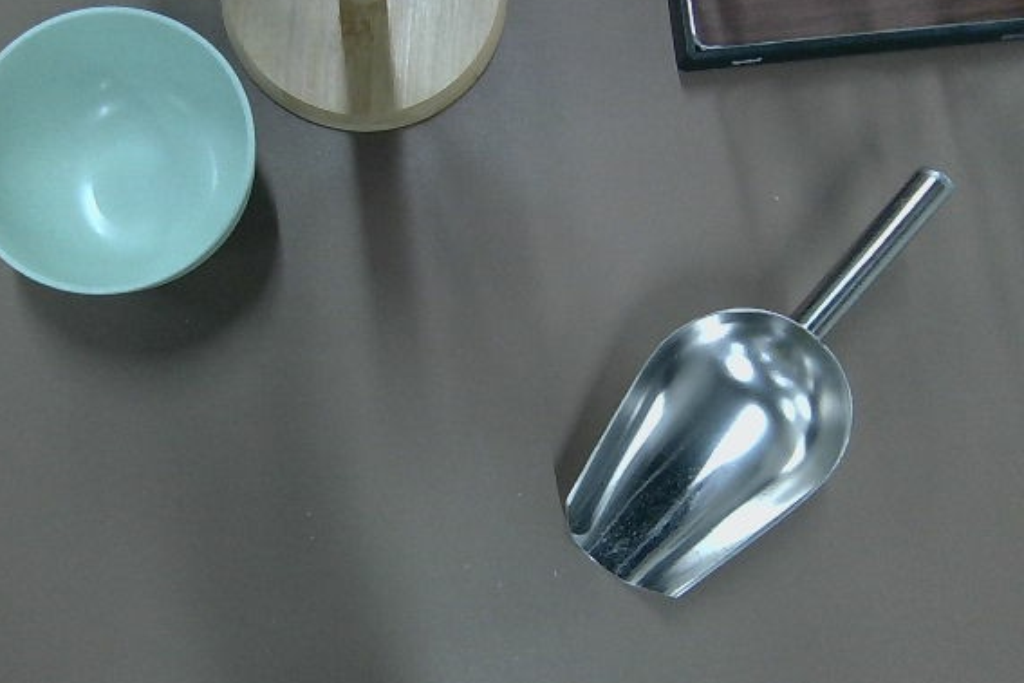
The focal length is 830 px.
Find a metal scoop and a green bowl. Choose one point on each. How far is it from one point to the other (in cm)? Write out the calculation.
Metal scoop: at (719, 452), depth: about 39.7 cm
Green bowl: at (107, 147), depth: about 42.3 cm
Difference in the image plane: about 33.7 cm
Depth difference = 42.3 - 39.7 = 2.6 cm
Total distance = sqrt(difference in the image plane^2 + depth difference^2) = sqrt(33.7^2 + 2.6^2) = 33.8 cm
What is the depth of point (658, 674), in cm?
41.1
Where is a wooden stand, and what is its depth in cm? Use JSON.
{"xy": [365, 0], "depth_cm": 42.5}
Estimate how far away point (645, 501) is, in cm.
39.9
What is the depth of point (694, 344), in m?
0.394
